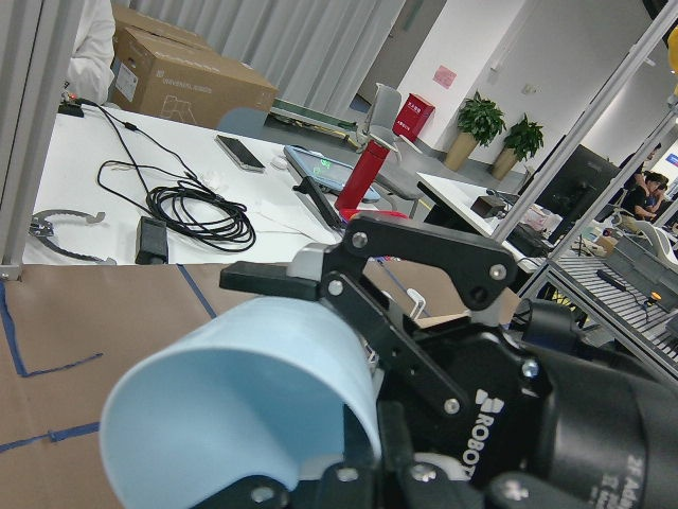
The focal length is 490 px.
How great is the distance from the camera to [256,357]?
19.8 cm

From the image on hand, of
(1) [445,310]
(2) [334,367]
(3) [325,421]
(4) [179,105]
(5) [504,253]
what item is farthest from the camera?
(4) [179,105]

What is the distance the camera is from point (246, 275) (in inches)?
7.27

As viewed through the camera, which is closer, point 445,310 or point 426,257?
point 426,257

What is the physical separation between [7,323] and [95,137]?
67.6cm

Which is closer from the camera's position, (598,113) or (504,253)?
(504,253)

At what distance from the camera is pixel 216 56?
3255mm

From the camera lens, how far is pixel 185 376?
0.165 meters

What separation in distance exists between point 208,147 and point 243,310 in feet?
4.065

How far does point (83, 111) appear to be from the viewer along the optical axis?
1.134 metres

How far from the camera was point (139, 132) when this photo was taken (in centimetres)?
119.5

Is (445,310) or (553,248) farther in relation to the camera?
(553,248)

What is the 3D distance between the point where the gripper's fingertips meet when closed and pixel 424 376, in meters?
0.026

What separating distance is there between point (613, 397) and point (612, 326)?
5.622ft

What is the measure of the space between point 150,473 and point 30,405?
1.293 feet

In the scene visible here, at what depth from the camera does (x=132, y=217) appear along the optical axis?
35.66 inches

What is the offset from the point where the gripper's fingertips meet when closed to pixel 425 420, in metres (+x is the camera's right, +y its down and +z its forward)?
(0.018, 0.002, 0.019)

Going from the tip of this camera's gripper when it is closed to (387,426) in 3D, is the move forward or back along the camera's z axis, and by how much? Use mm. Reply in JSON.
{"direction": "back", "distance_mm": 21}

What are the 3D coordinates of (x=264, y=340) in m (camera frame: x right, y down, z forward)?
(-0.021, 0.023, 0.134)

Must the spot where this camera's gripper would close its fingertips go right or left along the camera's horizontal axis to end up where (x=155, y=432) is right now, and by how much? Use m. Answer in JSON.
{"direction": "left", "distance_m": 0.070}

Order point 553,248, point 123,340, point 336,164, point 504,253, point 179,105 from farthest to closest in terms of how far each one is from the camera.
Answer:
point 179,105
point 553,248
point 336,164
point 123,340
point 504,253

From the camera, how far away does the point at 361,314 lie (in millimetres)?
178

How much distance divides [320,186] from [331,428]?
4.220 ft

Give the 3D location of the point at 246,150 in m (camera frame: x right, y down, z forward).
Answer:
(-0.277, -0.309, 1.426)

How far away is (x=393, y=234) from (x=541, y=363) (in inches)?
2.72

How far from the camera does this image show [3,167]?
1.541 feet

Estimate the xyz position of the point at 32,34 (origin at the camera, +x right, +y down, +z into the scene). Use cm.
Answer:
(-26.1, -18.8, 41.3)
